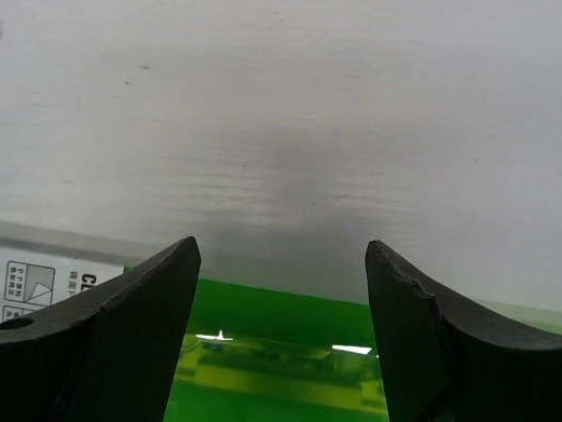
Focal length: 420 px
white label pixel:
(18, 278)
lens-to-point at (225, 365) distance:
17.8 centimeters
